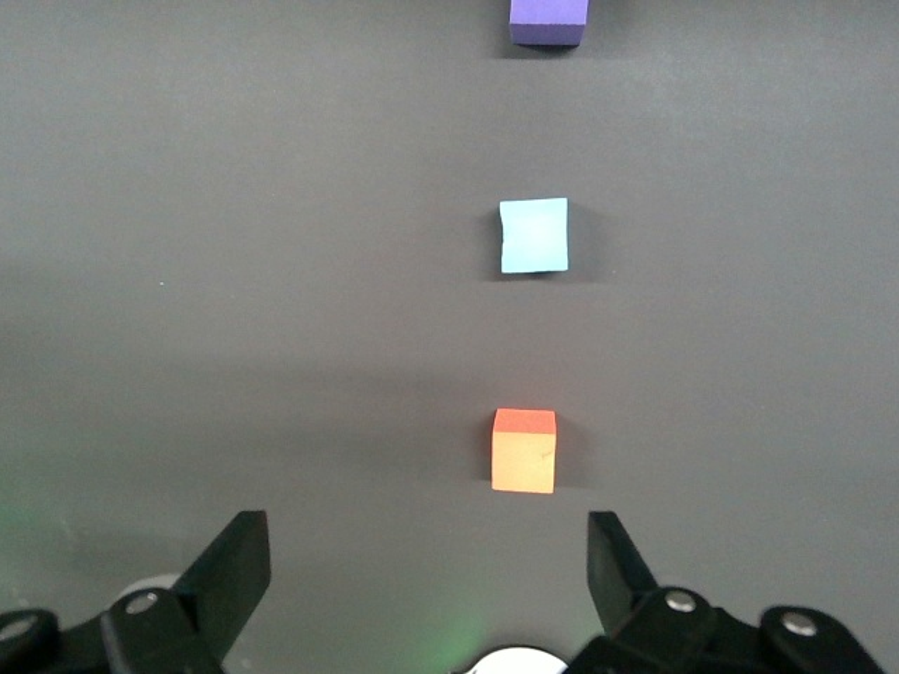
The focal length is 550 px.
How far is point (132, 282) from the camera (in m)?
0.61
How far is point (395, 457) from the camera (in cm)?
61.0
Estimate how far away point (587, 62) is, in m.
0.49
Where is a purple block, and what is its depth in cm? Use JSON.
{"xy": [548, 21], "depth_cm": 43.1}
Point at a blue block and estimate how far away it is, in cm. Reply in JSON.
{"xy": [534, 235], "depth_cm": 48.0}
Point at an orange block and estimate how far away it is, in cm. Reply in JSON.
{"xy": [526, 452], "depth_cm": 52.3}
